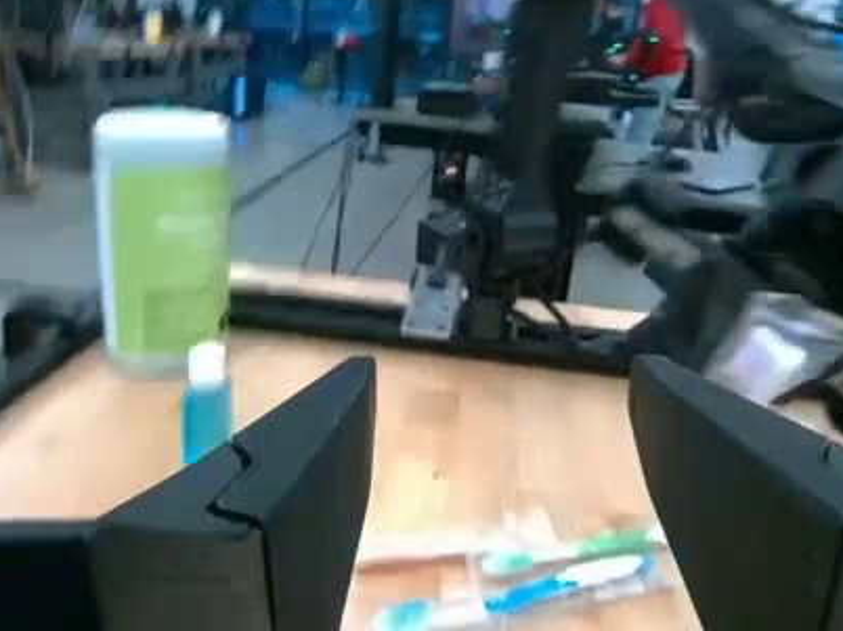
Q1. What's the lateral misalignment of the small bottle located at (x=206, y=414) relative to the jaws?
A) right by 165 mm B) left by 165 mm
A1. B) left by 165 mm

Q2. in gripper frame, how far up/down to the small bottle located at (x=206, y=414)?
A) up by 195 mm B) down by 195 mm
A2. B) down by 195 mm

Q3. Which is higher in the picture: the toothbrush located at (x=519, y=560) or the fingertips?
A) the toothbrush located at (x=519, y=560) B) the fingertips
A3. B) the fingertips

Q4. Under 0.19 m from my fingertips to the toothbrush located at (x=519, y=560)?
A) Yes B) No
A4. B) No

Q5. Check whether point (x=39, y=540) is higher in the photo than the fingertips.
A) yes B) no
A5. B) no

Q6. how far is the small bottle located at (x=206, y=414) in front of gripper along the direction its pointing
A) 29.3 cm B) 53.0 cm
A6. A) 29.3 cm

